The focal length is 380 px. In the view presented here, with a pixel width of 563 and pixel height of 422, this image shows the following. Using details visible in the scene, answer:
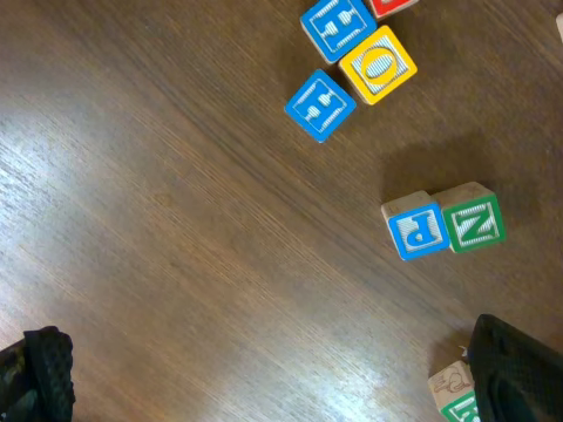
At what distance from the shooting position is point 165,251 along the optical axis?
0.29 meters

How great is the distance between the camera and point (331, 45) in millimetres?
207

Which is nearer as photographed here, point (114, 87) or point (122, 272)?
point (114, 87)

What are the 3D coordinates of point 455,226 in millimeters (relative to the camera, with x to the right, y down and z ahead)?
(102, 9, 229)

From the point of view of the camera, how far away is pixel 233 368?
0.32 meters

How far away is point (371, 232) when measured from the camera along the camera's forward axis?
0.27 m

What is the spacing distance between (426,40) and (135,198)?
0.725 feet

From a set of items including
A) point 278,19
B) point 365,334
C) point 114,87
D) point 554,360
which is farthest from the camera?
point 365,334

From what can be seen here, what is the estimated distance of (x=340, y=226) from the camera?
0.27 m

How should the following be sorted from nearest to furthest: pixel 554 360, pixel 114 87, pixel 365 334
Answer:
pixel 554 360
pixel 114 87
pixel 365 334

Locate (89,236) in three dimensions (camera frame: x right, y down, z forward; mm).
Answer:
(-153, 20, 294)

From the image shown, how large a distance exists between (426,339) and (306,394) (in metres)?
0.11

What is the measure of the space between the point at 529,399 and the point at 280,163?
204 millimetres

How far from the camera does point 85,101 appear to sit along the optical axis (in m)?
0.26

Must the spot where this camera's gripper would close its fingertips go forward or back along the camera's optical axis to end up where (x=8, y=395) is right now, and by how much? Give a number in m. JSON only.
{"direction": "back", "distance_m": 0.027}

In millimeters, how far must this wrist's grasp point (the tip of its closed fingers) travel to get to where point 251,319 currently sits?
212

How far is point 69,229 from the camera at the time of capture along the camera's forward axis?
294 mm

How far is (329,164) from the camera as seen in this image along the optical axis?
257 mm

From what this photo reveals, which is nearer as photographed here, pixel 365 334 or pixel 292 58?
pixel 292 58

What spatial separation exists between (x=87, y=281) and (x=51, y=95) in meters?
0.15

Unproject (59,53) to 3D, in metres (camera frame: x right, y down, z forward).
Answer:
(-0.154, -0.110, 0.254)

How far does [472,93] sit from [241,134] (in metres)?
0.14

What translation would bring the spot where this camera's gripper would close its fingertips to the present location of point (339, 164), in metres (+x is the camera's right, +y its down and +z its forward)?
(0.045, -0.065, 0.161)

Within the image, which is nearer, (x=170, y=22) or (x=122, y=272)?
(x=170, y=22)

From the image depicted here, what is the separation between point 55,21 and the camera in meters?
0.25

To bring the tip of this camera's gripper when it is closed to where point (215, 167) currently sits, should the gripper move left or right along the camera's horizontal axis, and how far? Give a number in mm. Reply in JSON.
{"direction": "left", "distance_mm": 40}

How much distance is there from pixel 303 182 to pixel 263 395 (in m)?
0.19
